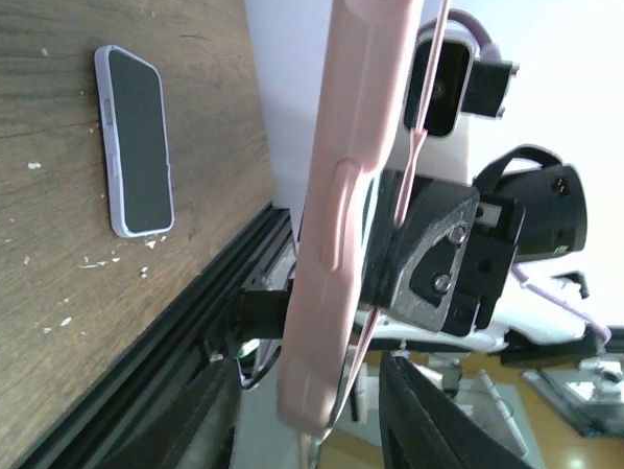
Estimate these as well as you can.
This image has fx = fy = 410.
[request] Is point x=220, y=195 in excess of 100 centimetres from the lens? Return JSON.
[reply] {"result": false}
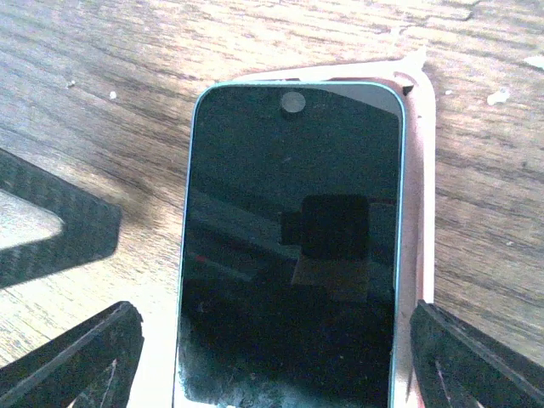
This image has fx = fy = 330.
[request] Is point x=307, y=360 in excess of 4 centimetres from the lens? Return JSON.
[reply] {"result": true}
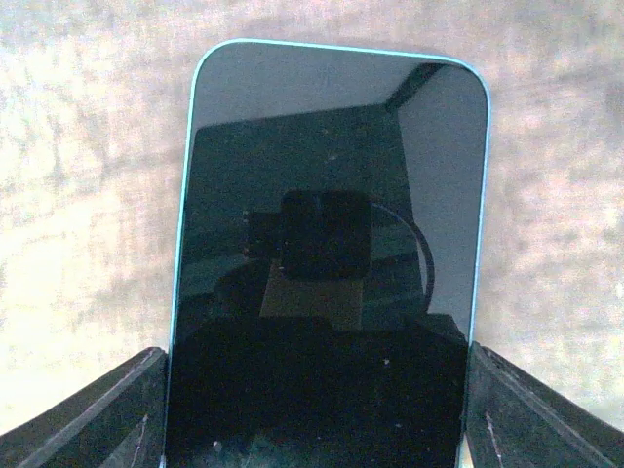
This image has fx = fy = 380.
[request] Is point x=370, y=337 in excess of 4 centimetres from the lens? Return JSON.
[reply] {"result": true}
